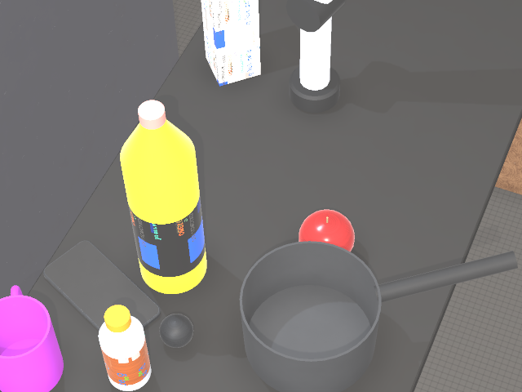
Estimate the camera's range to the pot at (327, 312). No need to be exact. -> 1.5 meters
How far is the bottle at (124, 349) from where the picture was taken? No need to be exact. -> 1.4 meters
what's the real distance the bottle at (124, 349) to the phone at (98, 286)
No need to be exact. -> 0.2 meters
does the phone at (98, 286) exceed 2 meters in distance from the camera
Write 1 for yes and 0 for no. -> 0
How far into the scene is point (35, 309), counting from the camera? No need to be exact. -> 1.5 meters
Distance between the pot at (327, 312) and point (303, 231) please
No need to be exact. -> 0.1 meters
Please report the distance between the lens and point (303, 231). No need to be exact. -> 1.6 meters
camera to point (208, 172) distance pls
No need to be exact. -> 1.7 meters
